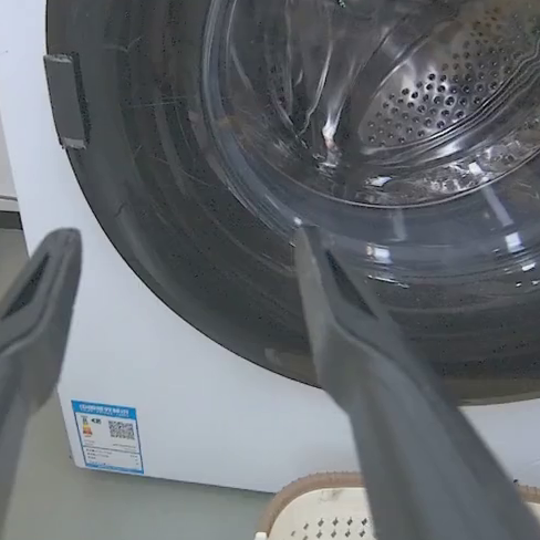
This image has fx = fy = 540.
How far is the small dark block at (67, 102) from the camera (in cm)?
33.8
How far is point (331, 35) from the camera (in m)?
0.376
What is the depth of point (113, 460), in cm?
58.3
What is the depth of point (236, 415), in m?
0.514
